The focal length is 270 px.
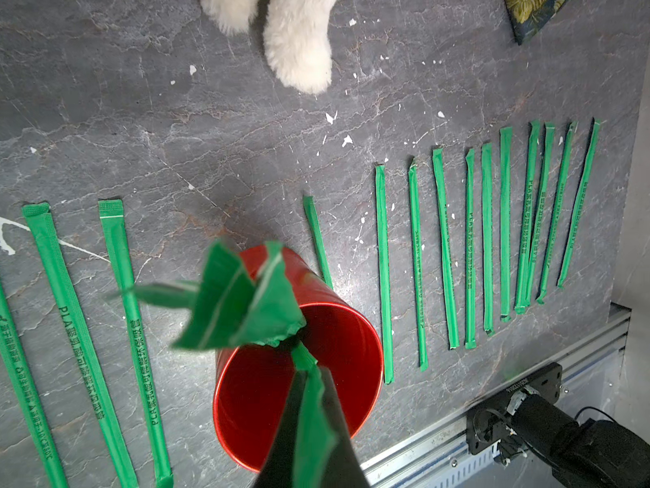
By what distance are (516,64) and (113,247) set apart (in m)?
0.429

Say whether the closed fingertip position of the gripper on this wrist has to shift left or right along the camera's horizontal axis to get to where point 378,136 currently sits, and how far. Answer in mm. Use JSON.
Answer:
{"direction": "right", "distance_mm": 55}

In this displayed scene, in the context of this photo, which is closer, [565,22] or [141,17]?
[141,17]

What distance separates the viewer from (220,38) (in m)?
0.188

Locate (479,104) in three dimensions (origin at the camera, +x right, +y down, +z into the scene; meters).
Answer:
(0.167, -0.142, 0.300)

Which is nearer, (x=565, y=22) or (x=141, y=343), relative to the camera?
(x=141, y=343)

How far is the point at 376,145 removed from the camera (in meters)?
0.259

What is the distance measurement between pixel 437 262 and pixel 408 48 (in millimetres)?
209

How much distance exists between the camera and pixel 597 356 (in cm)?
53.7

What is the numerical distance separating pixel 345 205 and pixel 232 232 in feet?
0.344

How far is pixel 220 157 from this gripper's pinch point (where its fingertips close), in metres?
0.172

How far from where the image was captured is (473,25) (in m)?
0.275

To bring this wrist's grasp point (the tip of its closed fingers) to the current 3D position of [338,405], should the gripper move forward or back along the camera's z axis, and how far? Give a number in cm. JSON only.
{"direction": "back", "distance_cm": 2.1}

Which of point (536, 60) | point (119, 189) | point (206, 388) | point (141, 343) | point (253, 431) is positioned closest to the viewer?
point (253, 431)

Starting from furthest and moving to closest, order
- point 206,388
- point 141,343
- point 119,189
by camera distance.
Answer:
point 206,388
point 141,343
point 119,189

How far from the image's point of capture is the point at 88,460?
0.701ft

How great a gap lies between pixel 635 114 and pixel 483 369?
42.3 cm

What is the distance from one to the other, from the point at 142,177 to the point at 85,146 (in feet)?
0.120

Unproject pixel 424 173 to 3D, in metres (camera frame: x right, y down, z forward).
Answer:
(0.102, -0.070, 0.288)

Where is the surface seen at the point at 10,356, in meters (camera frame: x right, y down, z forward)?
(-0.212, 0.071, 0.175)

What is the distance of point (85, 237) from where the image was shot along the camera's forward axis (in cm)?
18.1

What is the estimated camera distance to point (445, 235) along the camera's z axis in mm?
312

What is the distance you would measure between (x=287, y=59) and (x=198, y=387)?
10.16 inches

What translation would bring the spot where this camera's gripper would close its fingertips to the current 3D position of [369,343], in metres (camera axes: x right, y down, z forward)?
(0.031, 0.008, 0.070)

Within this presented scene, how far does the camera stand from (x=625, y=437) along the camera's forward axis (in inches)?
13.50

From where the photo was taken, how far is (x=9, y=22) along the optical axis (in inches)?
5.65

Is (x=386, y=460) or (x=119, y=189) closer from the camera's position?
(x=119, y=189)
